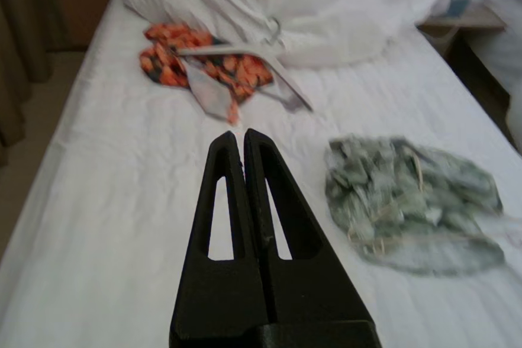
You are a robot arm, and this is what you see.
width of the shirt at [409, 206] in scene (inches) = 14
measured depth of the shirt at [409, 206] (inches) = 30
